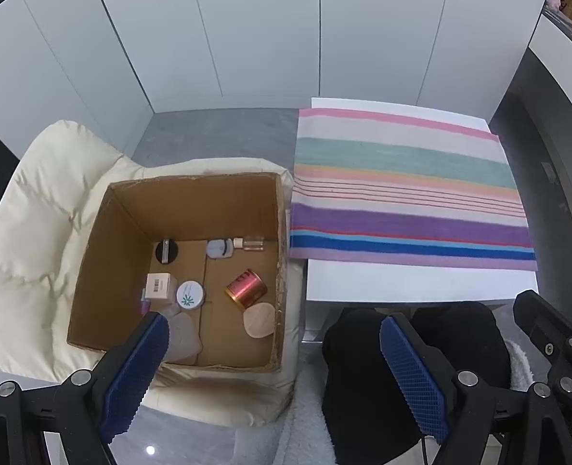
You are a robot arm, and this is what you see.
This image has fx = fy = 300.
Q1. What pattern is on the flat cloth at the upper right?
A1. Multicoloured stripes

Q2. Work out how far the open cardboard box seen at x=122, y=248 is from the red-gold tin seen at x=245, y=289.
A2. I get 9.4 inches.

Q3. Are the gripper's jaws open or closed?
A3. Open

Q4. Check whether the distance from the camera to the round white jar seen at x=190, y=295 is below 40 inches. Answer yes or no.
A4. Yes.

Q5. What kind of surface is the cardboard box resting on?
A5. It is resting on a puffy, cream-coloured padded fabric.

